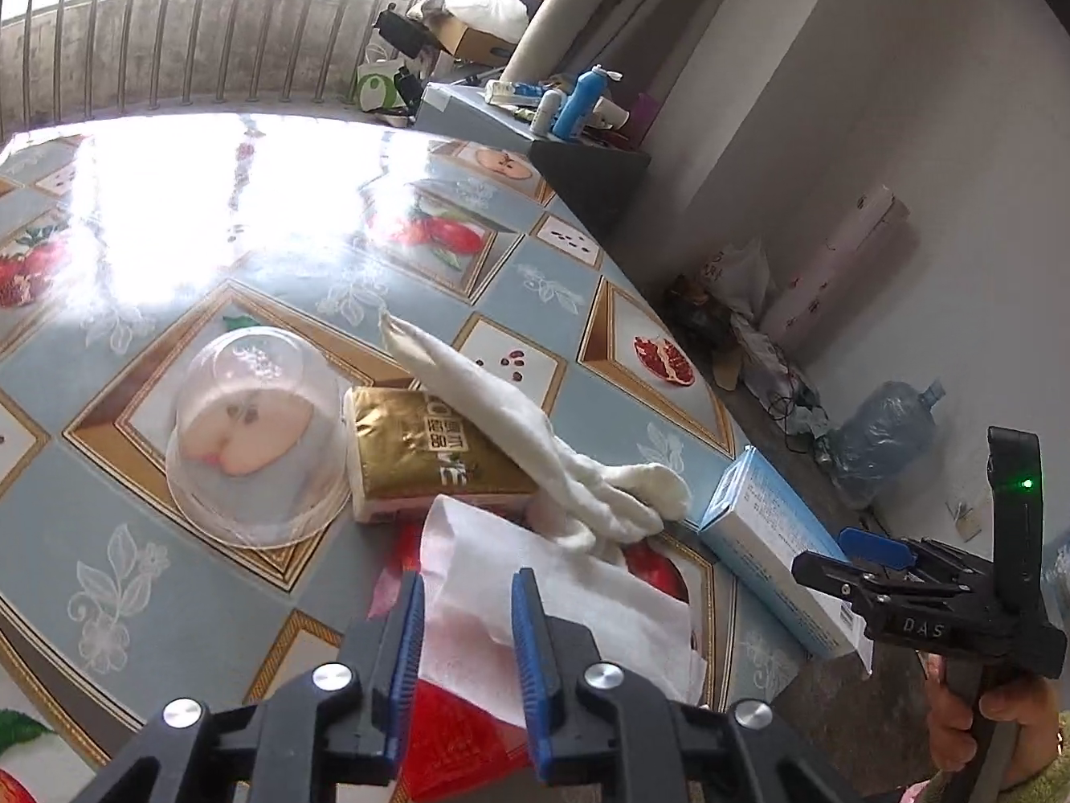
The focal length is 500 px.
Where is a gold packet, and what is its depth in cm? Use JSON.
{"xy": [411, 452], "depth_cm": 19.1}
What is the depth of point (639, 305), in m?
0.388
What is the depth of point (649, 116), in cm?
102.0
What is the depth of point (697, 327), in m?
1.246
